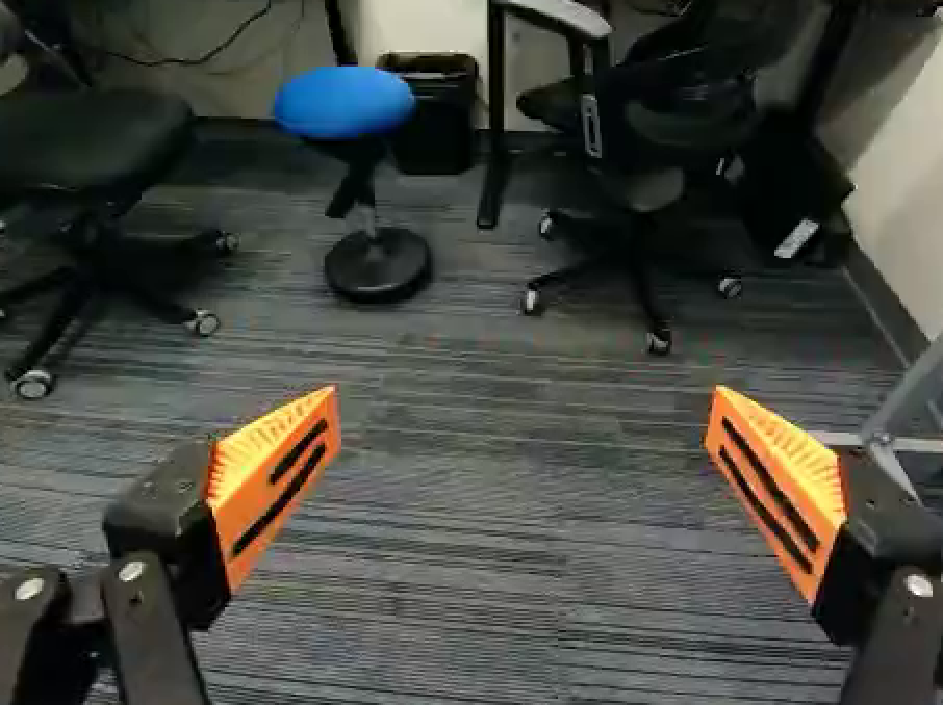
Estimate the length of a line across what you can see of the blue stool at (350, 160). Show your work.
Actual size ≈ 60.2 cm
Edges: (341, 68), (364, 300)
Apparent size = sqrt((364 - 341)^2 + (300 - 68)^2) = 233 px
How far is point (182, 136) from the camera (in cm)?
118.8
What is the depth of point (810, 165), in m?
1.586
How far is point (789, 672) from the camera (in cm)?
80.1
